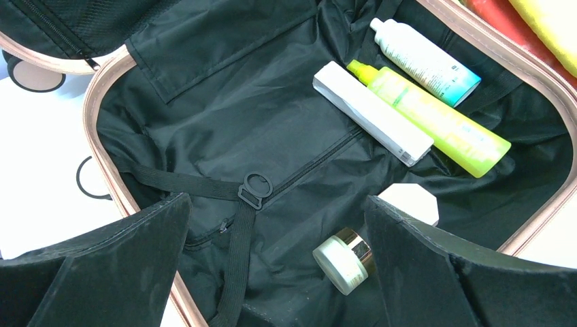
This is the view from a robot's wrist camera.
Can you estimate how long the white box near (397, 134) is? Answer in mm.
About 164 mm
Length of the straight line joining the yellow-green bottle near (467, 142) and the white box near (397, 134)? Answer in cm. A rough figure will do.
About 7 cm
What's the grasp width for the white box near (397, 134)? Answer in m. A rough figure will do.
About 0.04 m
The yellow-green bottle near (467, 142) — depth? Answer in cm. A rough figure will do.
About 32 cm
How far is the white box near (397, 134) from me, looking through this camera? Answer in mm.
About 341 mm
